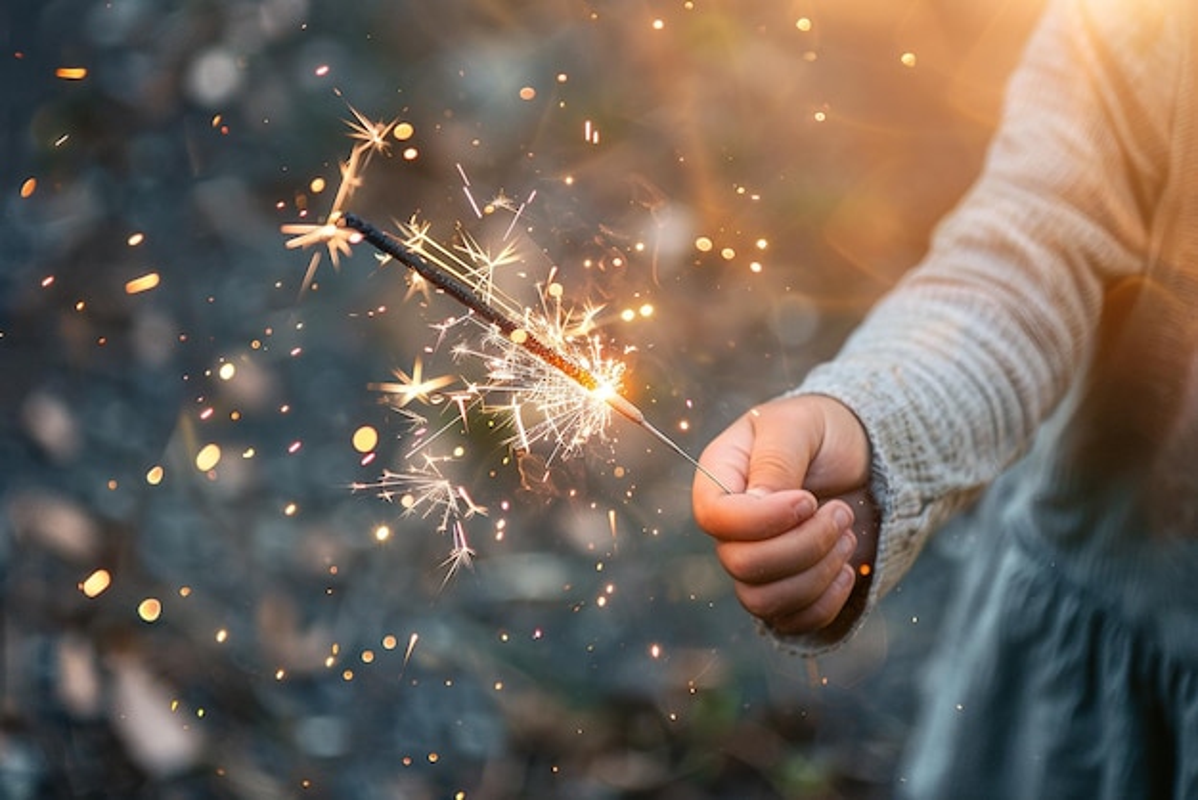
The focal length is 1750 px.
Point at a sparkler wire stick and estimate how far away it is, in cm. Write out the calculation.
Pixel: (513, 332)
Edges: (341, 217), (732, 492)
Apparent size = √((732 - 341)² + (492 - 217)²) = 478 px
Physical size ≈ 14.5 cm
Depth = focal length × physical size / apparent size = 1750 × 14.5 / 478 = 53.1 cm
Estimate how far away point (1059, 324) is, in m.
0.583
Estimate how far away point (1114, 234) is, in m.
0.588
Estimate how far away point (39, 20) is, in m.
0.797
